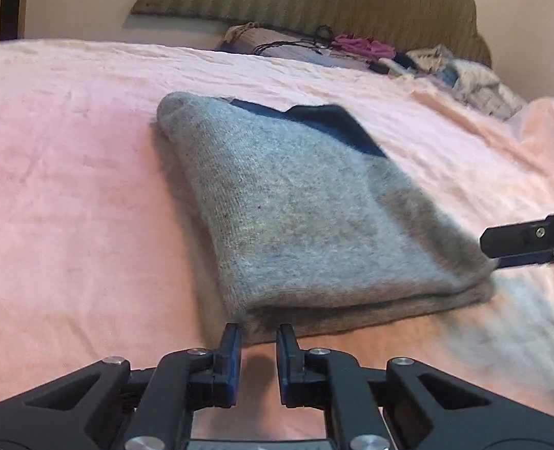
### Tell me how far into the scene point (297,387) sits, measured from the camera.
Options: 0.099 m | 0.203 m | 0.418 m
0.099 m

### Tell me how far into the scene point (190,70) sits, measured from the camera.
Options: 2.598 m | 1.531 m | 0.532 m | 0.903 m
0.532 m

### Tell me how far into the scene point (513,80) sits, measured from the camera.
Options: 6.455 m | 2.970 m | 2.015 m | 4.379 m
2.015 m

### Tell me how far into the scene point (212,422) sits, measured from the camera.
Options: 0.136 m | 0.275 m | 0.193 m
0.136 m

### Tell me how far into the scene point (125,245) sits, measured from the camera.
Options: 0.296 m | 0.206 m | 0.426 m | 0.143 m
0.206 m

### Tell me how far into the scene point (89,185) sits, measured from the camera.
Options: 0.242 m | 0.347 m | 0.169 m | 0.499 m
0.242 m

